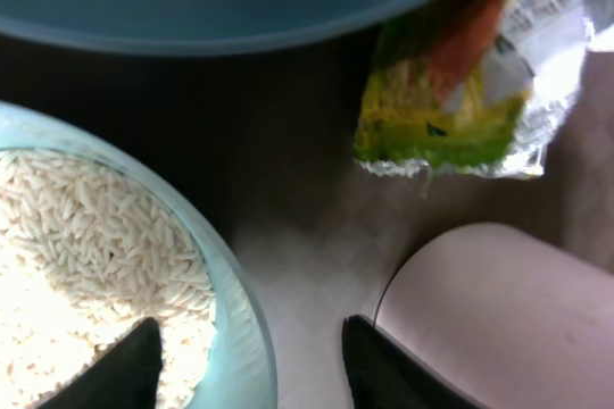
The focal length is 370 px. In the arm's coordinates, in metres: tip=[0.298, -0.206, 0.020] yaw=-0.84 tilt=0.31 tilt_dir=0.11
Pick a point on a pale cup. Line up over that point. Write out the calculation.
Pale cup: at (502, 307)
Where the gripper would land: (241, 312)
Gap right in the image ≈ 0.063 m
Gap up in the image ≈ 0.008 m
Image right, in the arm's axes = (cos(yaw), sin(yaw)) = (cos(-0.84), sin(-0.84)) = (0.667, -0.745)
Image up, in the arm's axes = (-sin(yaw), cos(yaw)) = (0.745, 0.667)
Move = gap right × image right + gap up × image up = 0.063 × (0.667, -0.745) + 0.008 × (0.745, 0.667) = (0.048, -0.042) m
Goal = tip + move = (0.298, -0.206) + (0.048, -0.042) = (0.346, -0.248) m
Distance to move = √(0.048² + (-0.042)²) = 0.064 m
Lined up before the move (within 0.02 m)? 0.064 ≥ 0.02, so no
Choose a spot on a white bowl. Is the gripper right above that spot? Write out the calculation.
White bowl: at (232, 301)
Where the gripper would land: (241, 312)
Gap right in the image ≈ -0.003 m
Gap up in the image ≈ 0.003 m
Image right, in the arm's axes = (cos(yaw), sin(yaw)) = (cos(-0.84), sin(-0.84)) = (0.667, -0.745)
Image up, in the arm's axes = (-sin(yaw), cos(yaw)) = (0.745, 0.667)
Move = gap right × image right + gap up × image up = -0.003 × (0.667, -0.745) + 0.003 × (0.745, 0.667) = (0.000, 0.004) m
Goal = tip + move = (0.298, -0.206) + (0.000, 0.004) = (0.298, -0.202) m
Distance to move = √(0.000² + 0.004²) = 0.004 m
Lined up (within 0.02 m)? 0.004 < 0.02, so yes
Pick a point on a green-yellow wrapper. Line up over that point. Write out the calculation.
Green-yellow wrapper: at (455, 102)
Where the gripper would land: (241, 312)
Gap right in the image ≈ 0.033 m
Gap up in the image ≈ 0.058 m
Image right, in the arm's axes = (cos(yaw), sin(yaw)) = (cos(-0.84), sin(-0.84)) = (0.667, -0.745)
Image up, in the arm's axes = (-sin(yaw), cos(yaw)) = (0.745, 0.667)
Move = gap right × image right + gap up × image up = 0.033 × (0.667, -0.745) + 0.058 × (0.745, 0.667) = (0.065, 0.014) m
Goal = tip + move = (0.298, -0.206) + (0.065, 0.014) = (0.363, -0.192) m
Distance to move = √(0.065² + 0.014²) = 0.066 m
Lined up before the move (within 0.02 m)? 0.066 ≥ 0.02, so no
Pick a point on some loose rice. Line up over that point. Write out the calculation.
Loose rice: at (22, 261)
Where the gripper would land: (241, 312)
Gap right in the image ≈ -0.058 m
Gap up in the image ≈ 0.017 m
Image right, in the arm's axes = (cos(yaw), sin(yaw)) = (cos(-0.84), sin(-0.84)) = (0.667, -0.745)
Image up, in the arm's axes = (-sin(yaw), cos(yaw)) = (0.745, 0.667)
Move = gap right × image right + gap up × image up = -0.058 × (0.667, -0.745) + 0.017 × (0.745, 0.667) = (-0.026, 0.055) m
Goal = tip + move = (0.298, -0.206) + (-0.026, 0.055) = (0.272, -0.151) m
Distance to move = √((-0.026)² + 0.055²) = 0.061 m
Lined up before the move (within 0.02 m)? 0.061 ≥ 0.02, so no
